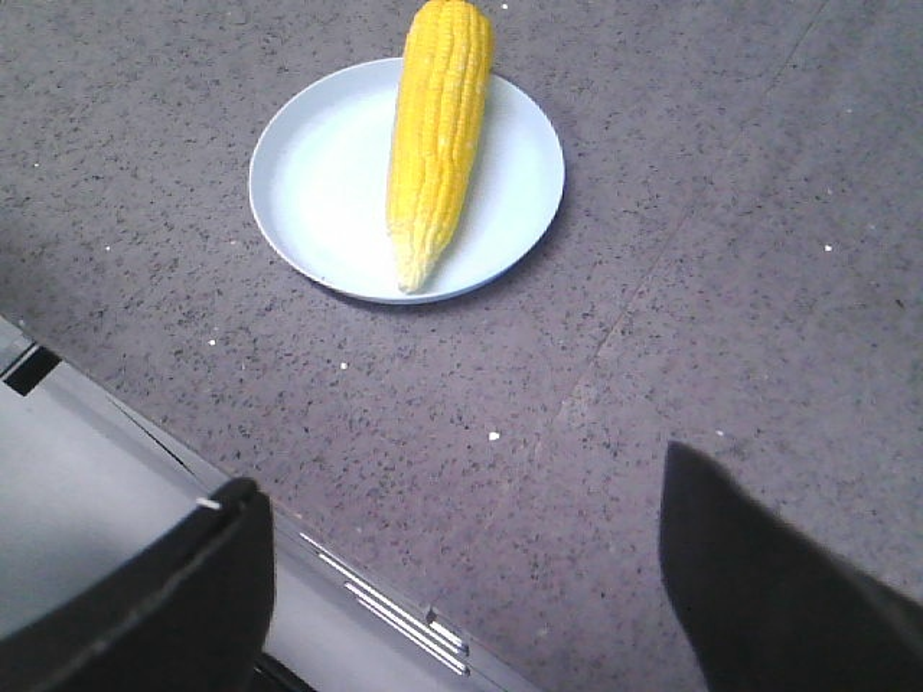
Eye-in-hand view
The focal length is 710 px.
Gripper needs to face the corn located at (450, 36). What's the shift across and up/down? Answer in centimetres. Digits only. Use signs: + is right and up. -0.9, 8.4
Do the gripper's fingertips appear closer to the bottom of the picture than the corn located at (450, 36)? yes
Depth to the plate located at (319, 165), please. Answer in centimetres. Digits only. 44.0
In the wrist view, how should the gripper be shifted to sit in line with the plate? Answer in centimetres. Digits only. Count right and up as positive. -9.1, 1.2
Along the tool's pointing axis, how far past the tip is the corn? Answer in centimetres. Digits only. 34.2
